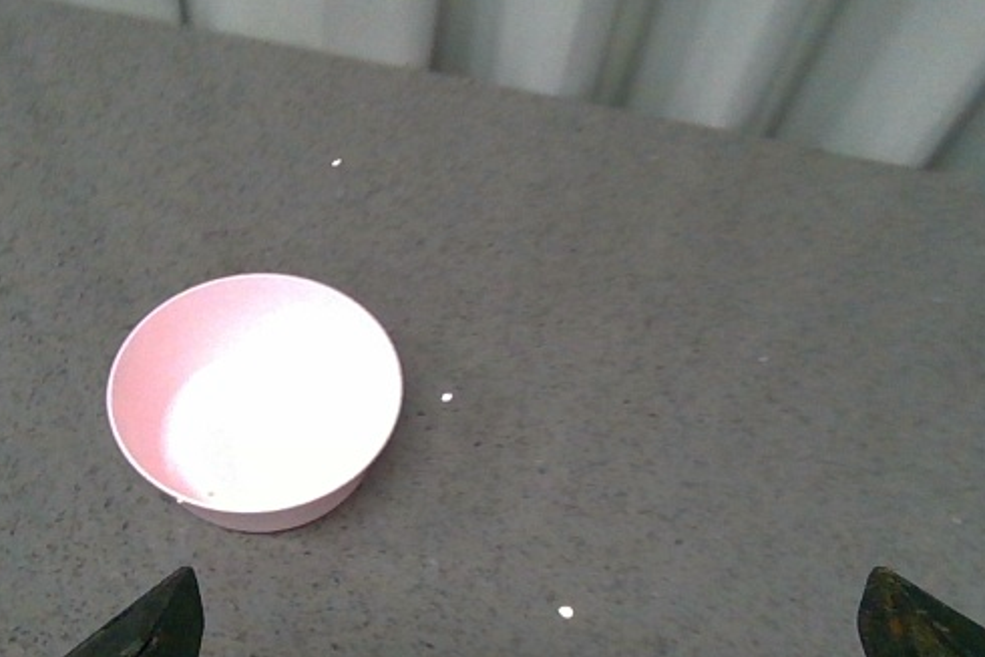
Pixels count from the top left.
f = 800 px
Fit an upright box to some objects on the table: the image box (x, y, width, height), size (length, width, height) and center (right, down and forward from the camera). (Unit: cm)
1. pink bowl: [107, 273, 295, 259]; [12.2, 11.4, 4.5]; [-9.9, 3.5, 34.7] cm

